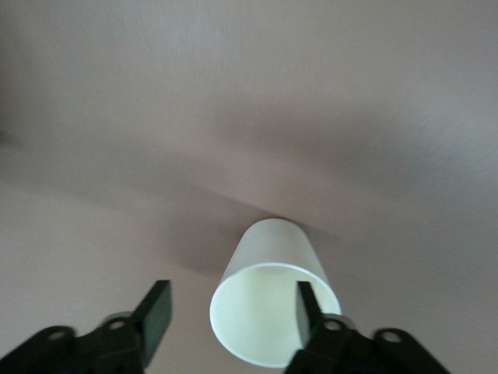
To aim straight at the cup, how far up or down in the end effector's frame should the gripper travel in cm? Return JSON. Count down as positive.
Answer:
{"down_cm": 3.0}
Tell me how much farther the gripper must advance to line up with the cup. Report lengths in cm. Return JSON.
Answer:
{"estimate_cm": 5.0}
